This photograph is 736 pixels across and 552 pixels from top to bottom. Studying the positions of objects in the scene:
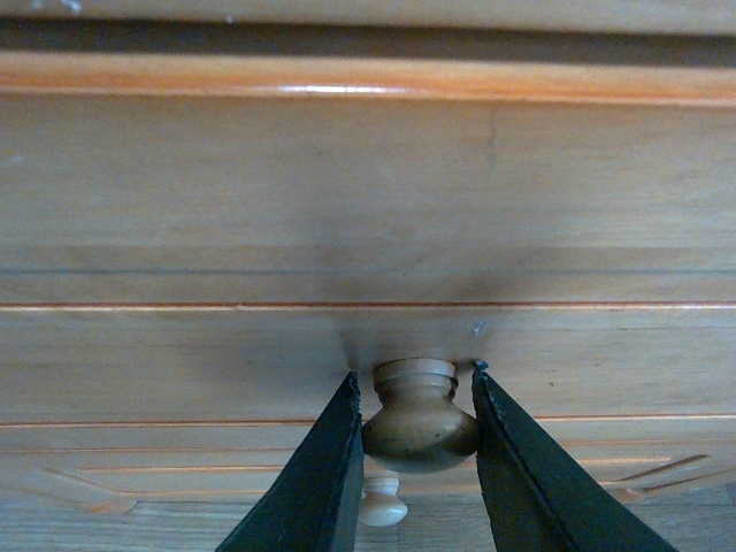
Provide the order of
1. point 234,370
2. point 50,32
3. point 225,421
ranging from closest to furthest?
point 50,32, point 234,370, point 225,421

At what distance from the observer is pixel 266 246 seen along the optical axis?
5.9cm

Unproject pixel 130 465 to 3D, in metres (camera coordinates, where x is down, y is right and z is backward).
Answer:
(0.069, -0.089, -0.170)

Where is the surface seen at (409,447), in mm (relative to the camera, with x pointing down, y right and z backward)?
(31, 8, -84)

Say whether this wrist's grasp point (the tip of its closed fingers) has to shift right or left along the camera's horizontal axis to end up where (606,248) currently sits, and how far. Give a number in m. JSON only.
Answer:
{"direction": "right", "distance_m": 0.024}

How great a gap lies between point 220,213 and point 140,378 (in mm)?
55

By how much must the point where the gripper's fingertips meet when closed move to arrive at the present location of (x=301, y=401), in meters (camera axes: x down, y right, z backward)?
(0.007, -0.024, -0.011)

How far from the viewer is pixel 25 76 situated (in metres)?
0.044

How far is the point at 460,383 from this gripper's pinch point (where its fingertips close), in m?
0.013

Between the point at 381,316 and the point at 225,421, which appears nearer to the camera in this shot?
the point at 381,316

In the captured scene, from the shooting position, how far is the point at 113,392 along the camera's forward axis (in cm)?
9.9

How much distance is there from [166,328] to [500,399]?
2.28 inches

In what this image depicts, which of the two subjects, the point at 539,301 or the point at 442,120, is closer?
the point at 442,120

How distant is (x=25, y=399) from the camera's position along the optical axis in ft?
0.332

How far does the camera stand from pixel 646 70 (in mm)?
45

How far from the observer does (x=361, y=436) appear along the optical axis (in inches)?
3.45

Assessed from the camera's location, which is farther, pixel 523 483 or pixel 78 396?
pixel 78 396

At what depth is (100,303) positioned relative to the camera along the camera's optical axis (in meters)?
0.067

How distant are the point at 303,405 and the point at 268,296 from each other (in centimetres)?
5.4

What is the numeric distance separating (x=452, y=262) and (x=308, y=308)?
0.024m

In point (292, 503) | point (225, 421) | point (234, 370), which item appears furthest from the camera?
point (225, 421)

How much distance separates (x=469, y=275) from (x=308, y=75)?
3.5 cm

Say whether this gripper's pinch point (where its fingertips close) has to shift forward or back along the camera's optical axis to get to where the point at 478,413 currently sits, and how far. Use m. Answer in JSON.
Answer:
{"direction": "back", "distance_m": 0.022}

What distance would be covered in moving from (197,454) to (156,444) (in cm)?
1.7

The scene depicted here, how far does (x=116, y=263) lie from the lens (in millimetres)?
61

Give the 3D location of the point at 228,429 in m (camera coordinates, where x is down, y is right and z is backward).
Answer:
(0.043, -0.041, -0.132)

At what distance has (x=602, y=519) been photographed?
0.060m
